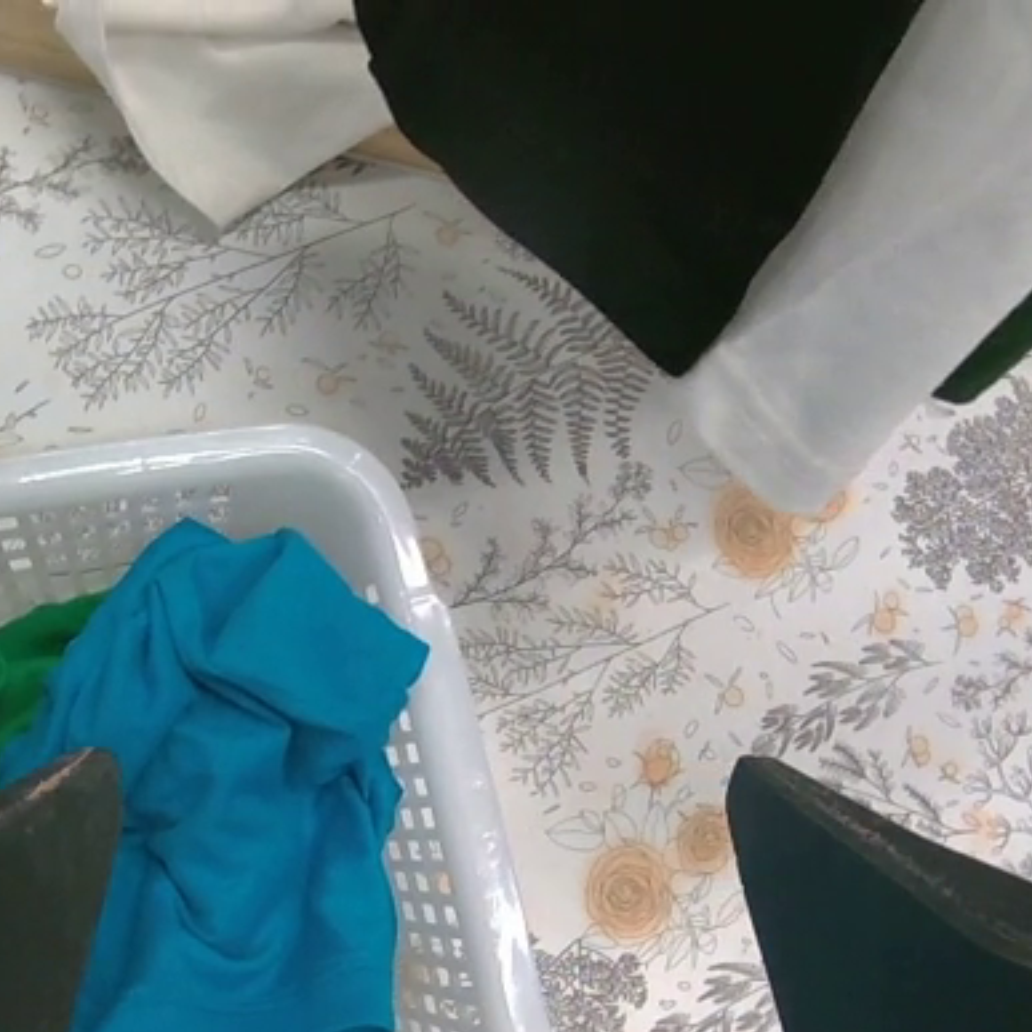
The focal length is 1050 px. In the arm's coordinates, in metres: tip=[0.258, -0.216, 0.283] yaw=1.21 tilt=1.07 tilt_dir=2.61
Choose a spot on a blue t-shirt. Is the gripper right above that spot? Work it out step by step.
Blue t-shirt: pixel (238, 801)
Going straight down, the gripper lands at: (260, 802)
Gap right in the image ≈ -0.006 m
Gap up in the image ≈ 0.000 m
Image right, in the arm's axes = (cos(yaw), sin(yaw)) = (cos(1.21), sin(1.21)) = (0.353, 0.936)
Image up, in the arm's axes = (-sin(yaw), cos(yaw)) = (-0.936, 0.353)
Move = gap right × image right + gap up × image up = -0.006 × (0.353, 0.936) + 0.000 × (-0.936, 0.353) = (-0.002, -0.006) m
New position = tip + move = (0.258, -0.216) + (-0.002, -0.006) = (0.256, -0.222) m
Distance to move = √((-0.002)² + (-0.006)²) = 0.006 m
Lined up (within 0.02 m)? 0.006 < 0.02, so yes
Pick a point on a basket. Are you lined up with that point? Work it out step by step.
Basket: pixel (481, 961)
Going straight down, the gripper lands at: (260, 802)
Gap right in the image ≈ 0.067 m
Gap up in the image ≈ -0.046 m
Image right, in the arm's axes = (cos(yaw), sin(yaw)) = (cos(1.21), sin(1.21)) = (0.353, 0.936)
Image up, in the arm's axes = (-sin(yaw), cos(yaw)) = (-0.936, 0.353)
Move = gap right × image right + gap up × image up = 0.067 × (0.353, 0.936) + (-0.046) × (-0.936, 0.353) = (0.067, 0.046) m
New position = tip + move = (0.258, -0.216) + (0.067, 0.046) = (0.325, -0.170) m
Distance to move = √(0.067² + 0.046²) = 0.081 m
Lined up (within 0.02 m)? 0.081 ≥ 0.02, so no
